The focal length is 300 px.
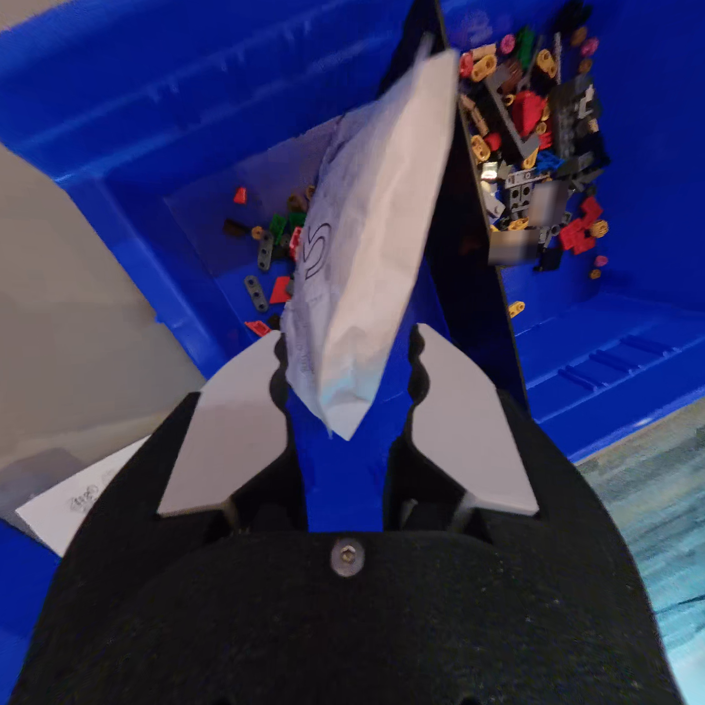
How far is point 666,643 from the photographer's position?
2214 millimetres

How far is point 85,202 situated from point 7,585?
0.895 feet

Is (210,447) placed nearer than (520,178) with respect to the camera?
Yes

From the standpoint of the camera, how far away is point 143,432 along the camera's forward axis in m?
0.22

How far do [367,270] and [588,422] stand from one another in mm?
149

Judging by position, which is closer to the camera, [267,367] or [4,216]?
[267,367]

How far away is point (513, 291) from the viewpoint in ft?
0.73

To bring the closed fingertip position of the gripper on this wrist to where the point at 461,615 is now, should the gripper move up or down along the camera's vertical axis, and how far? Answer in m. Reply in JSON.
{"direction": "down", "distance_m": 0.048}

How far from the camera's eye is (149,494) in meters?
0.06

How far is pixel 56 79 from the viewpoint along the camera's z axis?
0.07 metres

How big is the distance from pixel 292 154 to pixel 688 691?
4887 mm

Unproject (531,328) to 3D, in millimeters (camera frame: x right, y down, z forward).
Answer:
(143, -19, 236)

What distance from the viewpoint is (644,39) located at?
0.15m

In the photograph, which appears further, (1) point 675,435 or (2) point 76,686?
(1) point 675,435

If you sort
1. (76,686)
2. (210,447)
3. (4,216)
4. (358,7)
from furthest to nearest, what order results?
(4,216) > (358,7) > (210,447) > (76,686)

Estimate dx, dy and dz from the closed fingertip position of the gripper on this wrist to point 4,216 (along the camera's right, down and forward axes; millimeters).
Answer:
(-188, -64, 17)

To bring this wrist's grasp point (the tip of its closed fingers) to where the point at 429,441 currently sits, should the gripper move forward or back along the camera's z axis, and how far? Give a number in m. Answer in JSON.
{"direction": "back", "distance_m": 0.070}

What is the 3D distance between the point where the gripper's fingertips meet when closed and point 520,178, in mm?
157

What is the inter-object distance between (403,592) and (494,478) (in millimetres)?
32

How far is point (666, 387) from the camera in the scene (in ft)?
0.52

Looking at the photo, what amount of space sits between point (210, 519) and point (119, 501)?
21 mm

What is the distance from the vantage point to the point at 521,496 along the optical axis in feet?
0.20

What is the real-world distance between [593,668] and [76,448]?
0.29 metres

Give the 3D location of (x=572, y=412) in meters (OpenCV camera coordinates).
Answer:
(0.125, 0.034, 0.168)

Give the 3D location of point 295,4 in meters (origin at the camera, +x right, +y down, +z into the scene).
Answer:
(-0.016, -0.101, 0.086)

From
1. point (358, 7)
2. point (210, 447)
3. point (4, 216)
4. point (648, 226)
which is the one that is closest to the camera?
point (210, 447)

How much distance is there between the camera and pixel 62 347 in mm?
190
